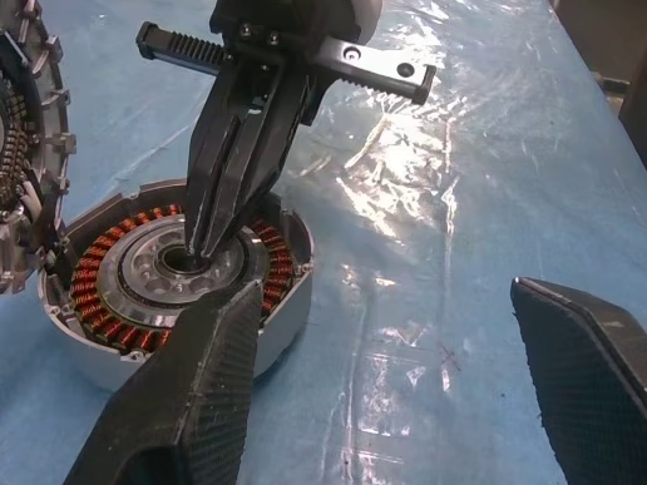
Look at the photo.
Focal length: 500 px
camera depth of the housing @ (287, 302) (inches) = 6.3
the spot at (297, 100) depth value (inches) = 6.9
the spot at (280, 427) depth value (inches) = 6.2
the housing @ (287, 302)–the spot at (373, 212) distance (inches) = 4.1
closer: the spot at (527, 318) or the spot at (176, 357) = spot at (176, 357)
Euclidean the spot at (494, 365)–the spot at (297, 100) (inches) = 4.7
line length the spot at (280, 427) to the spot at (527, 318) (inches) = 3.7
